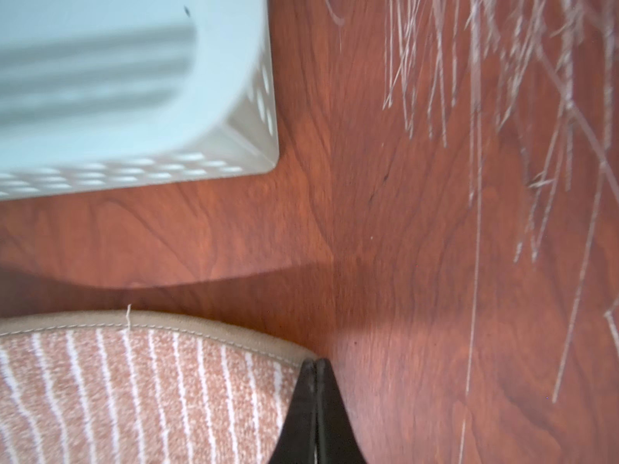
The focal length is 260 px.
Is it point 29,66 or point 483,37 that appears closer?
point 483,37

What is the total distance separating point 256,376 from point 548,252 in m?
0.14

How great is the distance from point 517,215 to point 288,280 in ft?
0.35

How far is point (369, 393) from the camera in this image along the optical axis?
0.400 feet

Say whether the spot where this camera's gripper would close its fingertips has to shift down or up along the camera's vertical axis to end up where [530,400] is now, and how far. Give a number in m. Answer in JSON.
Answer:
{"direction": "down", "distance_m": 0.021}

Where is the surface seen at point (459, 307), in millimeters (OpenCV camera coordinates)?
(68, 32, 115)

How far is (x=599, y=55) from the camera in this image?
104 millimetres

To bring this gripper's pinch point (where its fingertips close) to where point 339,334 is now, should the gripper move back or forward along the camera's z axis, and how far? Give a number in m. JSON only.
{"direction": "forward", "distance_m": 0.027}

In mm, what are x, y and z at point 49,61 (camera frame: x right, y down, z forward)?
(-122, -75, 128)

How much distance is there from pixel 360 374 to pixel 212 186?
0.11 metres

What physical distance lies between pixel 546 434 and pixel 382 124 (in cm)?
15.1

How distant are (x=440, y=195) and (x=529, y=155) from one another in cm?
4.1

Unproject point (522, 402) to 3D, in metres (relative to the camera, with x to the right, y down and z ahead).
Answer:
(0.097, 0.072, 0.114)

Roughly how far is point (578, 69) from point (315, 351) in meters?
0.16

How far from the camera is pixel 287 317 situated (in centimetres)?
12.5

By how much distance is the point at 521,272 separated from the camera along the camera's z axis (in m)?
0.11

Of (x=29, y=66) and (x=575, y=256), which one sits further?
(x=29, y=66)

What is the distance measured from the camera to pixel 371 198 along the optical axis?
0.12 metres

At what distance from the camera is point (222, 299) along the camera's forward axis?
0.418ft

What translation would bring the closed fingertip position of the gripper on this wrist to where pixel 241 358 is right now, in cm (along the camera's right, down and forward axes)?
(-3.4, 0.1, 1.8)

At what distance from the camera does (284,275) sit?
0.12 m

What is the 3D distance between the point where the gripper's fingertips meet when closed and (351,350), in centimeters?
3.0

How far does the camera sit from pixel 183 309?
13.0cm

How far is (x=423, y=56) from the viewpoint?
11.2cm
